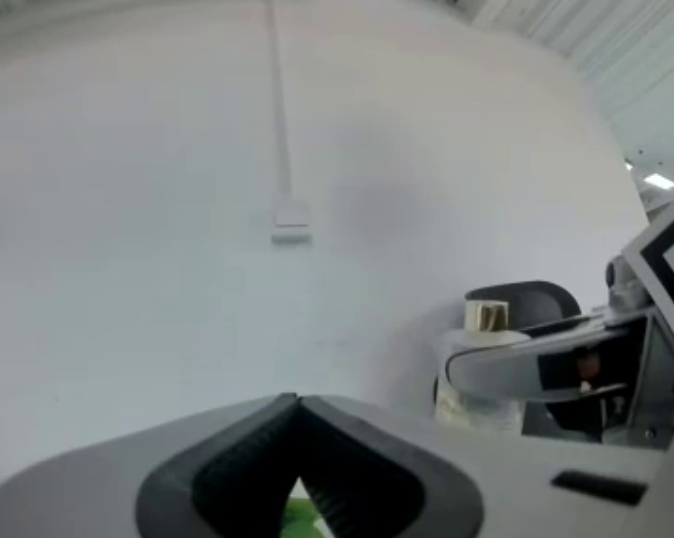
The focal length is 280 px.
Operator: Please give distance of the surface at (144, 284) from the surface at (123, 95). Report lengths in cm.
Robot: The distance is about 56.3 centimetres.
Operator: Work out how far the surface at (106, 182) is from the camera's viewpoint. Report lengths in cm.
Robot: Roughly 52.1 centimetres.
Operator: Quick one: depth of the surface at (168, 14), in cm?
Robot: It's roughly 69.9 centimetres from the lens.
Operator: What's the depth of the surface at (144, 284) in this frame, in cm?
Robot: It's 49.8 centimetres away.
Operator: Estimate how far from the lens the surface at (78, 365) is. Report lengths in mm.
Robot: Looks like 420 millimetres.
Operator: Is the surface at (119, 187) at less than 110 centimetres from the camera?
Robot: Yes.
